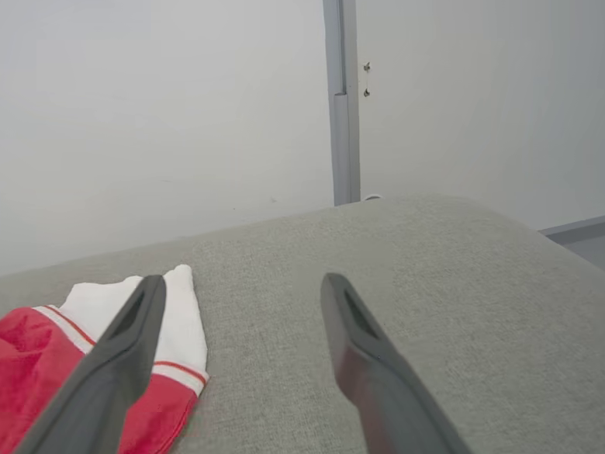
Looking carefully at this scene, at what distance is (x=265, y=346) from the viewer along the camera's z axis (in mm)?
261

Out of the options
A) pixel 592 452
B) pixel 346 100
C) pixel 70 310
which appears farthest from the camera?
pixel 346 100

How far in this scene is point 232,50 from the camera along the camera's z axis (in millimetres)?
501

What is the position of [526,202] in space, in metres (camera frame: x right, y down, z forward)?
(0.438, -0.050, 0.841)

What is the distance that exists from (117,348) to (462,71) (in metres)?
0.71

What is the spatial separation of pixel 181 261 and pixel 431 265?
226mm

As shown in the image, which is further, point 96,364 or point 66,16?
point 66,16

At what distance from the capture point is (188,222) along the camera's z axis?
578 millimetres

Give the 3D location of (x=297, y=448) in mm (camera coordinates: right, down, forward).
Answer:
(-3, 115, 204)

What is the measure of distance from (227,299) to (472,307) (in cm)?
17.9

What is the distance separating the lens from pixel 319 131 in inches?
23.46

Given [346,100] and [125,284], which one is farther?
[346,100]

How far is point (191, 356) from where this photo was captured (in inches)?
9.62

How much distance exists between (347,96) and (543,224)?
54.7 cm

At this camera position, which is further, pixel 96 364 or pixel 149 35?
pixel 149 35

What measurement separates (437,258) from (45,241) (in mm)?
516

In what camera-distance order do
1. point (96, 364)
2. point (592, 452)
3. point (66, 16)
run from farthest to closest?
point (66, 16) > point (592, 452) > point (96, 364)

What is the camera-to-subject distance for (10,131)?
17.11 inches

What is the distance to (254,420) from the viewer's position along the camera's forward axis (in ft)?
0.71

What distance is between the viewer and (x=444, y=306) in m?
0.29

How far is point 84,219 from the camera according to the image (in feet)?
1.70

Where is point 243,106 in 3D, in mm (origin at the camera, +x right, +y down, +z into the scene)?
(-85, -172, 537)

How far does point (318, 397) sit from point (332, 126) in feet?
1.50
